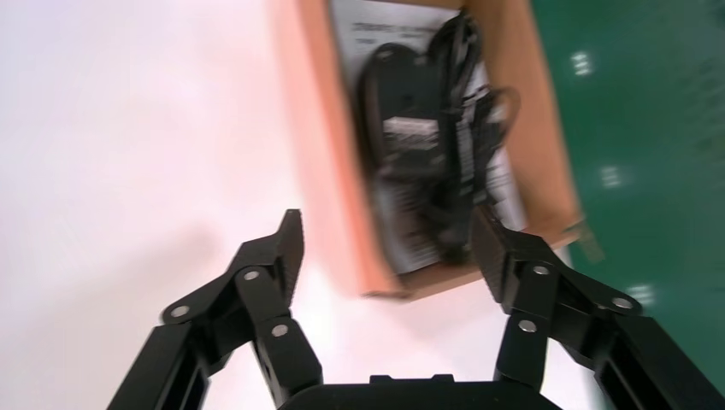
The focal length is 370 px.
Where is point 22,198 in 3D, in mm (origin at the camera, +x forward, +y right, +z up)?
(213, -198, 6)

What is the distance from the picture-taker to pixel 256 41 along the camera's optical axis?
0.302 metres

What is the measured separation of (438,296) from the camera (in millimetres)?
341

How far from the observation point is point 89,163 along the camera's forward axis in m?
0.232

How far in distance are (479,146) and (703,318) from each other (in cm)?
36.7

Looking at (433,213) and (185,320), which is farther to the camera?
(433,213)

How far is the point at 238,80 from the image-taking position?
0.950ft

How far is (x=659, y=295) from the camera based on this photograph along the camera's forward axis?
45.5cm

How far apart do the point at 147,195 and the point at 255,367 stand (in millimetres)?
139

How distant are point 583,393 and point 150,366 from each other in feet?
1.444

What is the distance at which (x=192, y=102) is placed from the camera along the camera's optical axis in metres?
0.270

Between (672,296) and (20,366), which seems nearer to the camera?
(20,366)

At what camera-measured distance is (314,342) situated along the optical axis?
28.4cm

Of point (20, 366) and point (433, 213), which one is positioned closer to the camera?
point (20, 366)

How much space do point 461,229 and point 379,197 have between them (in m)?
0.074

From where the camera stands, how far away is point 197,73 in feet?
0.900

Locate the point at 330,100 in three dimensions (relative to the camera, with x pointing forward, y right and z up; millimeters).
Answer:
(281, -26, 82)

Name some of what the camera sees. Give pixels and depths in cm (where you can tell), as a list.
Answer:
- box (316, 172): 31.1 cm
- cable (452, 129)
- mouse (397, 102)
